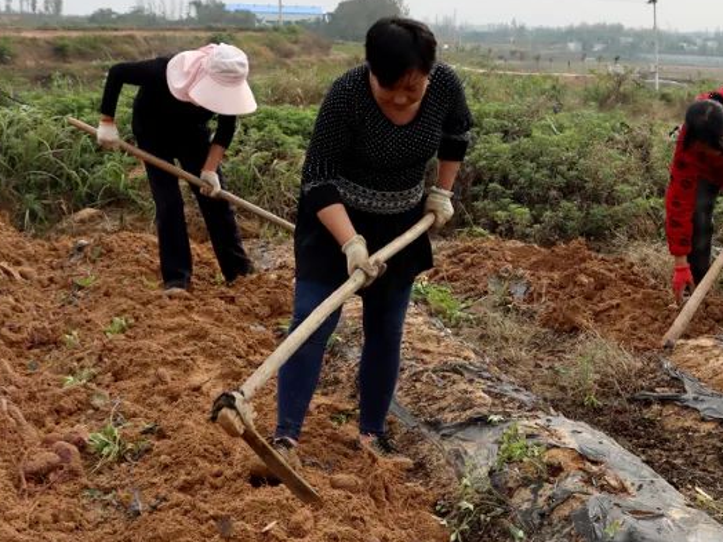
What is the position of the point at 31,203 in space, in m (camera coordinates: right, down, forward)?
(-2.30, -0.48, 7.41)

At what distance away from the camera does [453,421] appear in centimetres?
379

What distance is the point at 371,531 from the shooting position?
3049 millimetres

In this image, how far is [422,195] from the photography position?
3.36m

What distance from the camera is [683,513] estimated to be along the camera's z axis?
3.01 meters

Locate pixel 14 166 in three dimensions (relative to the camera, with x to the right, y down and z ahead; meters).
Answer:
(-2.49, -0.76, 7.64)

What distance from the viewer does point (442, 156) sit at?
3.33 m

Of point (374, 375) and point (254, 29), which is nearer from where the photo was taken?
point (374, 375)

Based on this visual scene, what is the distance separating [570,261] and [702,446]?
2.64 metres

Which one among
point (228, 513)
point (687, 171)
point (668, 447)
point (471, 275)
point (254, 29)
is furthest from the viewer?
point (254, 29)

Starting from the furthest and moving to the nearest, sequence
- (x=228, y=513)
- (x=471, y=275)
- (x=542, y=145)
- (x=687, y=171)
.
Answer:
(x=542, y=145)
(x=471, y=275)
(x=687, y=171)
(x=228, y=513)

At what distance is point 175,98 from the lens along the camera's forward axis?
5142 mm

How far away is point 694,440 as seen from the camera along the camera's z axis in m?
4.00

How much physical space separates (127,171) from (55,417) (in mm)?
4100

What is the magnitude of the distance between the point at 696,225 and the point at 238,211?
12.1ft

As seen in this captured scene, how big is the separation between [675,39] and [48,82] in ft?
112

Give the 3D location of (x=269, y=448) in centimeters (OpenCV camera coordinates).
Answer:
(-25, 50, 288)

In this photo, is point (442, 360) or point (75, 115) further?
point (75, 115)

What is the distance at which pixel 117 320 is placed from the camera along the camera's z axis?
490 cm

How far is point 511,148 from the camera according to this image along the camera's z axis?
803 cm

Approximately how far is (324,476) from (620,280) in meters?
3.23

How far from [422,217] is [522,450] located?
2.77 ft
